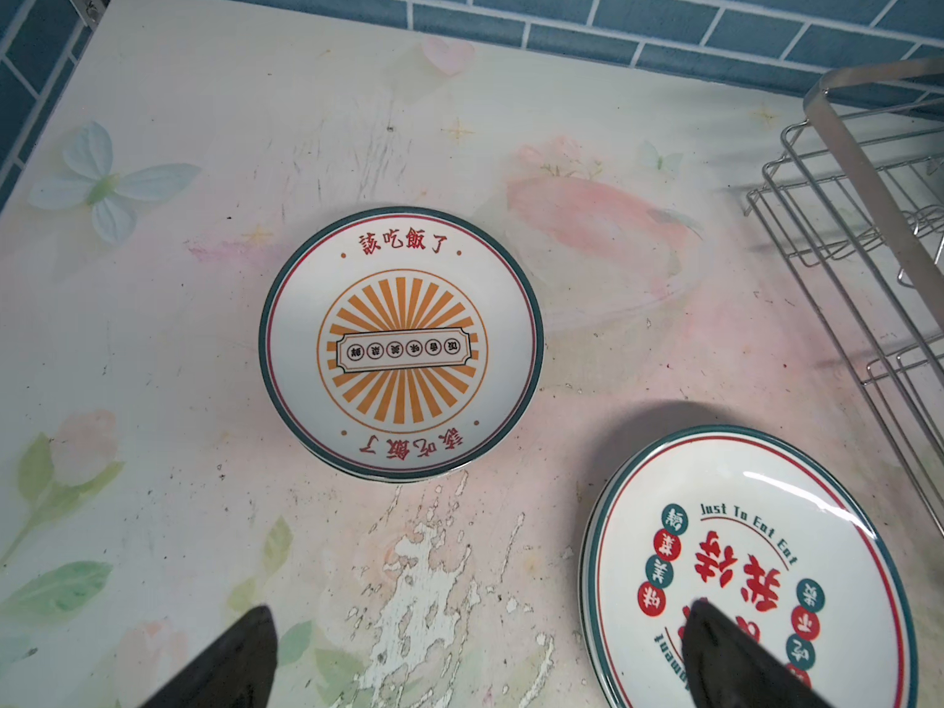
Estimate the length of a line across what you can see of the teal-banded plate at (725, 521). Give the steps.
Actual size ~ 20.3 cm
Opposite edges: (581, 571), (895, 571)
Apparent size = 895 - 581 = 314 px
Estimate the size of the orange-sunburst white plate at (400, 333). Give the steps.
Actual size ~ 17.9 cm
Opposite edges: (277, 408), (525, 277)
Apparent size = sqrt((525 - 277)**2 + (408 - 277)**2) = 280 px
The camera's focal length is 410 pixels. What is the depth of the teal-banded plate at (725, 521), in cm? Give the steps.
Depth = focal length * actual size / apparent size = 410 * 20.3 / 314 = 26.5 cm
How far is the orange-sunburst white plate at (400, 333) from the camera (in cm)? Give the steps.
Depth = focal length * actual size / apparent size = 410 * 17.9 / 280 = 26.2 cm
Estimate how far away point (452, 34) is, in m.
0.452
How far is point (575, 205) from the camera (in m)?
0.372
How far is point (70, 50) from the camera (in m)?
0.407
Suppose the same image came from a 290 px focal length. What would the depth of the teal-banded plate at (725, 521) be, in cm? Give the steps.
Depth = focal length * actual size / apparent size = 290 * 20.3 / 314 = 18.7 cm
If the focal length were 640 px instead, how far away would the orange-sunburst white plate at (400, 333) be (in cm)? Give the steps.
Depth = focal length * actual size / apparent size = 640 * 17.9 / 280 = 40.9 cm
